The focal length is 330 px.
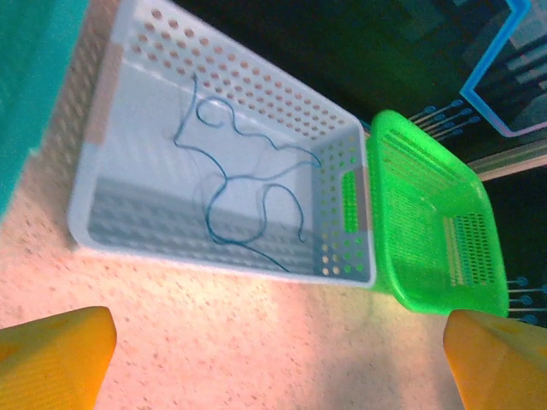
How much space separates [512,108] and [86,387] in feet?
2.332

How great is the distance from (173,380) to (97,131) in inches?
8.22

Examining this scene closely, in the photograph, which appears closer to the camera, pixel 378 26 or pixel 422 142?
pixel 378 26

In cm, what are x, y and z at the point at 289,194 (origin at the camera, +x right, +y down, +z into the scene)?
(2.0, -1.3, 42.1)

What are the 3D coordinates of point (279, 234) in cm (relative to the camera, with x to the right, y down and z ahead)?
(0.8, 3.5, 39.4)

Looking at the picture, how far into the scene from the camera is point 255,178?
0.390 m

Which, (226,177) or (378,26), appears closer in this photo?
(226,177)

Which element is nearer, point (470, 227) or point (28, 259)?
point (28, 259)

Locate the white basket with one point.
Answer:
(171, 235)

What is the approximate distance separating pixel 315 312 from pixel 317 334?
0.025m

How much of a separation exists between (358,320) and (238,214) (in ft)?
0.753

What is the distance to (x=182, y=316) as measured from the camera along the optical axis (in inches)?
11.72

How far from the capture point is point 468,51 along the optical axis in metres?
0.459

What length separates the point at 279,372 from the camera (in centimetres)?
34.9

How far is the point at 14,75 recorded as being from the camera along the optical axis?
18.5cm

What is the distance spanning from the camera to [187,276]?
12.20 inches

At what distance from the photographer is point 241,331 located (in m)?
0.332

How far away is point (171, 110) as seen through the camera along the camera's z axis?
0.339 meters
